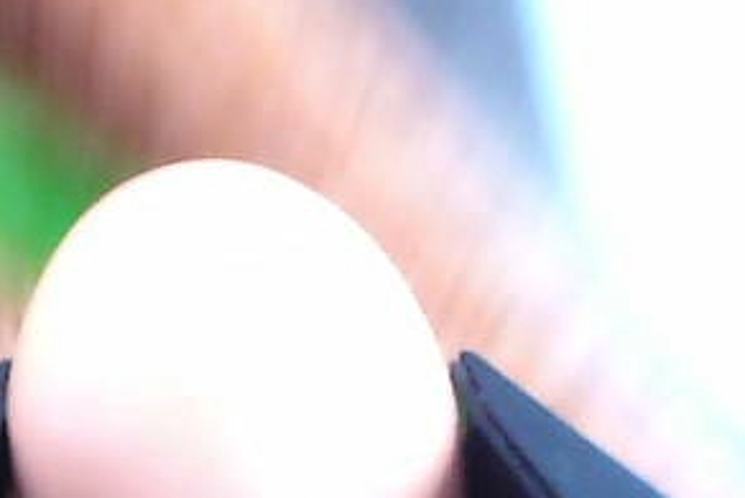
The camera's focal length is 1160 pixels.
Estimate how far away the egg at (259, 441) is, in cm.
10.5
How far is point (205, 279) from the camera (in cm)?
10.3
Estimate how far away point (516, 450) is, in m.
0.102
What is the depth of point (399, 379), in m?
0.104
